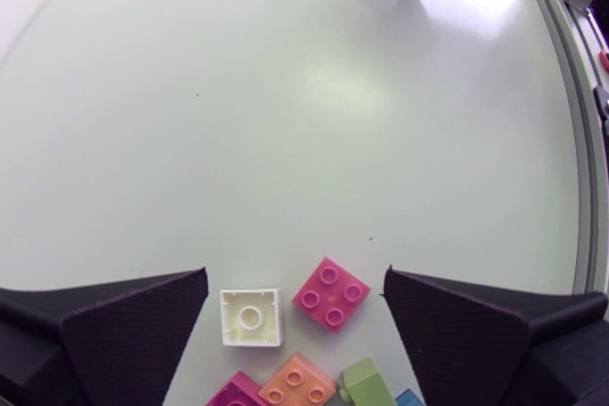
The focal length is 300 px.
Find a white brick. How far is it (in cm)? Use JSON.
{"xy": [248, 318], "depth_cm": 15.7}
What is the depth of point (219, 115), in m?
0.212
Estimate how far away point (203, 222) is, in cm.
18.9
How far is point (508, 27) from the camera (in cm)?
21.7
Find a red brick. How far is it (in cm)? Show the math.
Position in the image: (328, 291)
Edge pixels: (313, 319), (349, 272)
Span in pixels = √((349 − 313)² + (319 − 272)²) = 59 px
Physical span ≈ 3.1 cm
Depth = focal length × physical span ÷ span in pixels = 300 × 3.1 ÷ 59 = 15.8 cm
